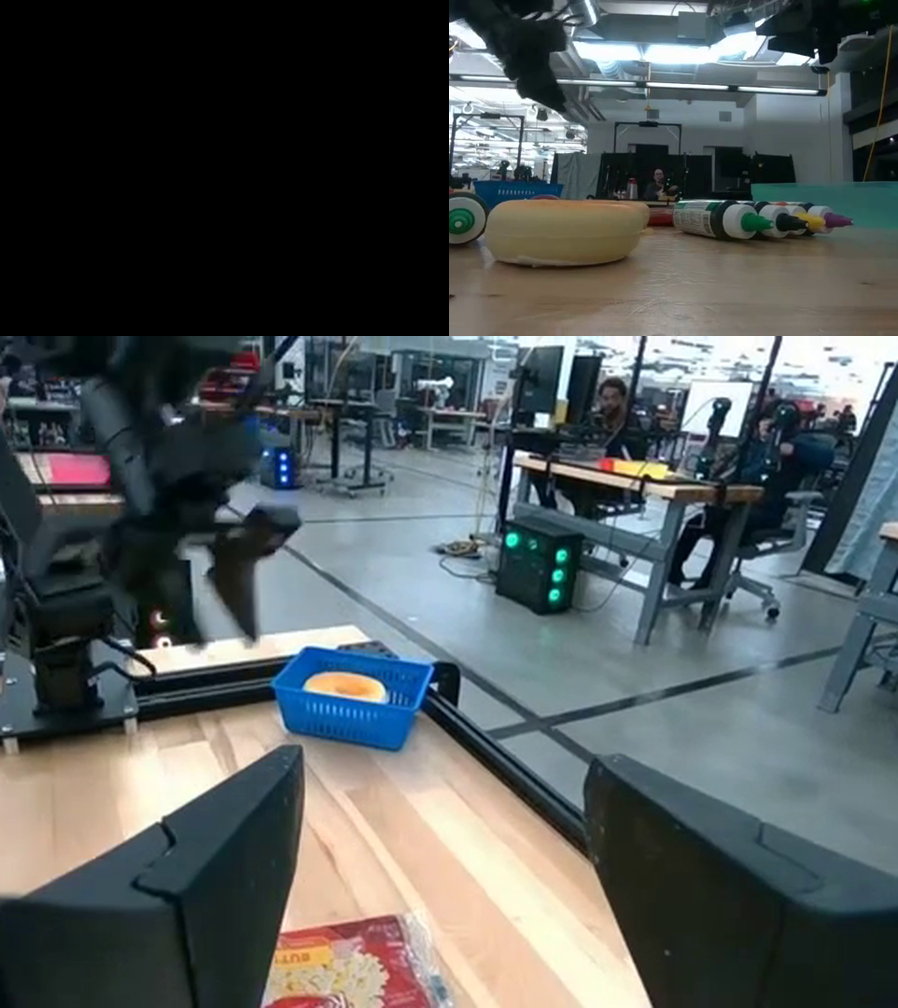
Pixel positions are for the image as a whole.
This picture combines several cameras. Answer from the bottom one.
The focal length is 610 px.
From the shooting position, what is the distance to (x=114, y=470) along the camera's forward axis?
388 millimetres

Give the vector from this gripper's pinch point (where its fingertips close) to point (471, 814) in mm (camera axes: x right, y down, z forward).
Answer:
(18, 110, 438)

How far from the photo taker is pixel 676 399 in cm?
381.2

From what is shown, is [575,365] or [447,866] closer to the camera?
[447,866]

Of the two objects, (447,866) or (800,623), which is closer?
(447,866)

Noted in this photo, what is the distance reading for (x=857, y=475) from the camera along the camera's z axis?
471.7 cm

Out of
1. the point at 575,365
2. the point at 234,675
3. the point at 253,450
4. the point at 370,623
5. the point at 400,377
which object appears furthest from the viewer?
the point at 400,377

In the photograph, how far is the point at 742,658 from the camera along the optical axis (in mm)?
3410

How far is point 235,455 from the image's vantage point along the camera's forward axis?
372mm

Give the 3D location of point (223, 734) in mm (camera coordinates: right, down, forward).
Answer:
(-236, 65, 615)

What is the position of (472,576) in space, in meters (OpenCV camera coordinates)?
(0.153, -0.674, 4.272)

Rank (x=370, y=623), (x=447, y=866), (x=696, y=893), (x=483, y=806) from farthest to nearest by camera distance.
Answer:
(x=370, y=623) > (x=483, y=806) > (x=447, y=866) > (x=696, y=893)

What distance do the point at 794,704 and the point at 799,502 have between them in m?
1.329

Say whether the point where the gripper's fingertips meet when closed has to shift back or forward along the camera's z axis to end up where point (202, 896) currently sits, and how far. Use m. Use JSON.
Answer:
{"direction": "back", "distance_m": 0.050}

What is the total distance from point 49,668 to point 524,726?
78.72 inches

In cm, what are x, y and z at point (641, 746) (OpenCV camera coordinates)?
(72.8, 29.0, 240.1)

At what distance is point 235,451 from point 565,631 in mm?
3194

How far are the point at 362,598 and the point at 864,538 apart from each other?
3.802 meters

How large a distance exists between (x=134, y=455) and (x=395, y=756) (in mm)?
365

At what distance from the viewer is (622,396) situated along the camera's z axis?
3.655 metres

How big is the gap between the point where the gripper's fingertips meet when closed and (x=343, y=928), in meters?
0.339

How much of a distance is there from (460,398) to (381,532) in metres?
1.538

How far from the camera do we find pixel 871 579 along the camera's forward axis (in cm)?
263.1

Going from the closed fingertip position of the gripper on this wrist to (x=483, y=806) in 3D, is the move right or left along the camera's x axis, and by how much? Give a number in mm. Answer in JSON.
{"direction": "right", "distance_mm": 30}

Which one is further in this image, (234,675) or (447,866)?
(234,675)

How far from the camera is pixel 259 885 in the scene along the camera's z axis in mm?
78

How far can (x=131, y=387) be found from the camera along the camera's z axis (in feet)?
1.240
